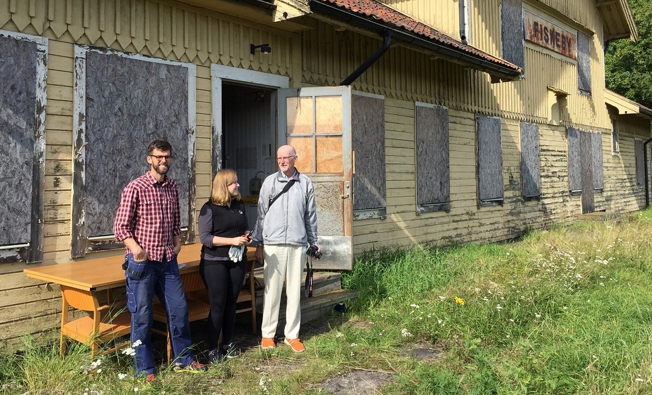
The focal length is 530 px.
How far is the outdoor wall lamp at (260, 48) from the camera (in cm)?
626.6
